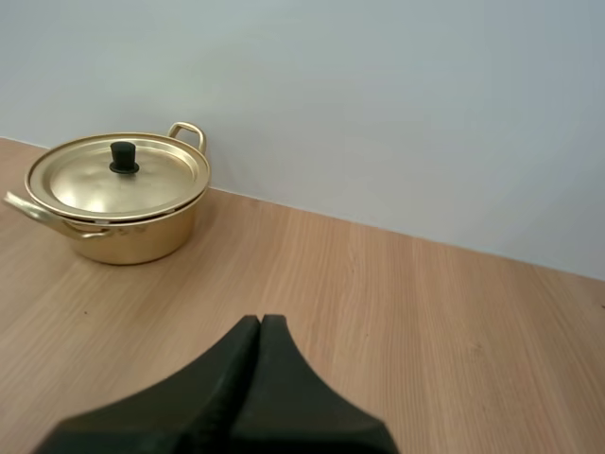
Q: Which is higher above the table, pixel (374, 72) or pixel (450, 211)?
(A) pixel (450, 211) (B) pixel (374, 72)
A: (B)
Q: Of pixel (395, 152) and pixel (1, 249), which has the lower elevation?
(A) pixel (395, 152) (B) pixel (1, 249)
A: (B)
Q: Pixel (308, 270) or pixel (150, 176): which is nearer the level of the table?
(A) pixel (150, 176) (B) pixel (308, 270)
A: (B)
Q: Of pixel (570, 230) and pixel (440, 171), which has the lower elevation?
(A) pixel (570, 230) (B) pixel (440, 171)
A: (A)
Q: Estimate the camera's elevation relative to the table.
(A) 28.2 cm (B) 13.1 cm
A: (A)
